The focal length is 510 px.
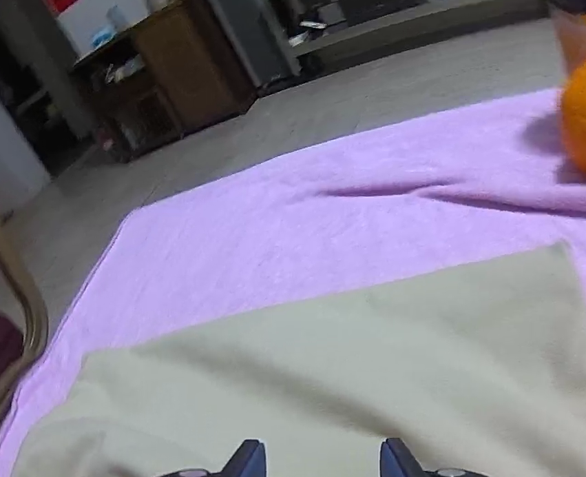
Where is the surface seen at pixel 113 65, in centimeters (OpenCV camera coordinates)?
(-88.7, -88.5, 235.7)

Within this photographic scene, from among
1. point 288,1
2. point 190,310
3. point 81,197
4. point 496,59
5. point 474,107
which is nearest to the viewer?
point 190,310

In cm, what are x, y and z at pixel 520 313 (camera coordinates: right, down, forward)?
(12.5, 3.8, 26.2)

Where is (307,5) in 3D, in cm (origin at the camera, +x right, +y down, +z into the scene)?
(5.0, -107.5, 218.0)

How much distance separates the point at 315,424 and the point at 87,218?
221.6 centimetres

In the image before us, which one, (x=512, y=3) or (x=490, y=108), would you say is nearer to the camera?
(x=490, y=108)

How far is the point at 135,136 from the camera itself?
2566 millimetres

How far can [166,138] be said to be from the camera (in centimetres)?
250.4

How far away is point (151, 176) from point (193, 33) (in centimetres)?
66.7

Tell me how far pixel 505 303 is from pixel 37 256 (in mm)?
2372

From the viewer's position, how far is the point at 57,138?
3.965m

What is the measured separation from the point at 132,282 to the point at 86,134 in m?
3.755

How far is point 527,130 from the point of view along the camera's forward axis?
0.432 metres

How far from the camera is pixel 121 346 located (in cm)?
43.4

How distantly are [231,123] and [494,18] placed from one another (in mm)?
1264

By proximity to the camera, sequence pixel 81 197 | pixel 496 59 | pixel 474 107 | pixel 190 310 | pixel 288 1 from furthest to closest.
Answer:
pixel 81 197, pixel 288 1, pixel 496 59, pixel 474 107, pixel 190 310

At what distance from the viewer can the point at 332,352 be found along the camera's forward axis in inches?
12.23

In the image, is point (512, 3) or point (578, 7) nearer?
point (578, 7)

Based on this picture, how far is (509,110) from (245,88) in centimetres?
203.4

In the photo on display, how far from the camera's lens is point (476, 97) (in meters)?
1.453

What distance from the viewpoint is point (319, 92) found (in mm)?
2079

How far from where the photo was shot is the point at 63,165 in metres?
3.634
